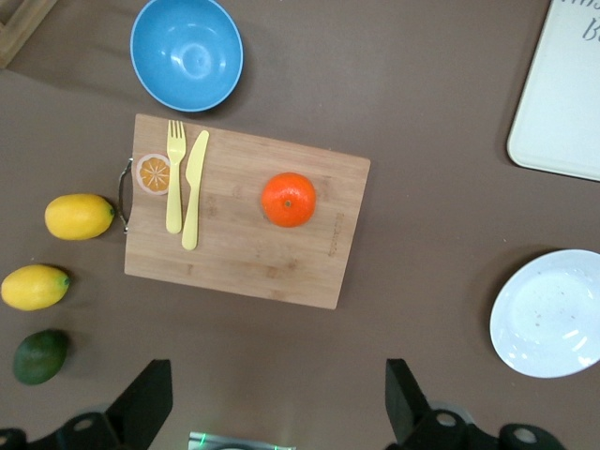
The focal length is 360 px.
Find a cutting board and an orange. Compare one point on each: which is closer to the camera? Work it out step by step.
Cutting board: pixel (245, 255), depth ≈ 54.9 cm
Orange: pixel (288, 199), depth ≈ 46.6 cm
Depths: 46.6 < 54.9
Answer: orange
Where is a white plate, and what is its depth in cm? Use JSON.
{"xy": [545, 323], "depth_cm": 60.0}
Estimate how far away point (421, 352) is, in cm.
61.1
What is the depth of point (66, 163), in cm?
51.7
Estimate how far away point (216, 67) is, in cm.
47.7
